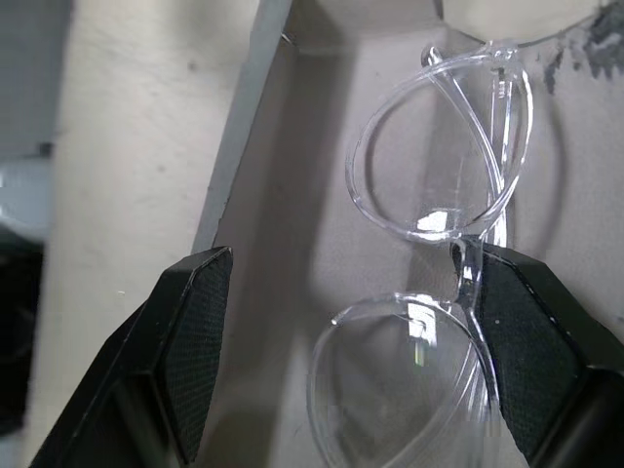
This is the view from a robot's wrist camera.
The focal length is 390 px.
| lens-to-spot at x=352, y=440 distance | 10.5 cm |
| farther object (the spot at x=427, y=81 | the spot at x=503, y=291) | the spot at x=427, y=81 |
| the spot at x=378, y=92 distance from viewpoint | 12.3 cm |
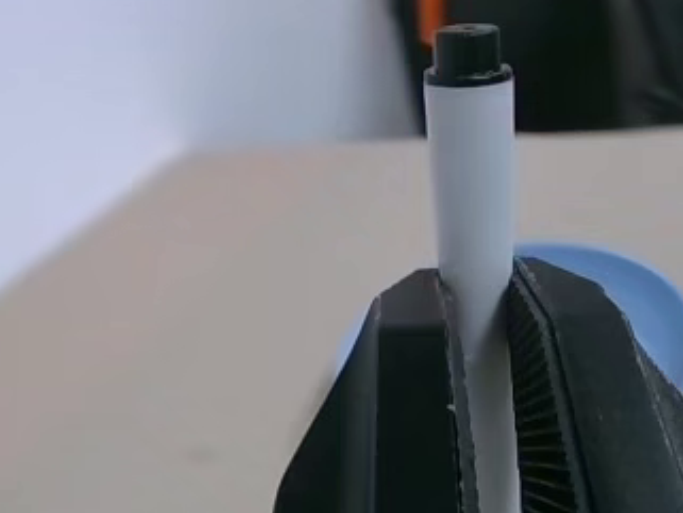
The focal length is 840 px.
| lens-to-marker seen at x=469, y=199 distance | 9.0 cm |
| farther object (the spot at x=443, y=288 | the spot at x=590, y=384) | the spot at x=443, y=288 |
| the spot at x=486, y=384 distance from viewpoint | 9.5 cm |
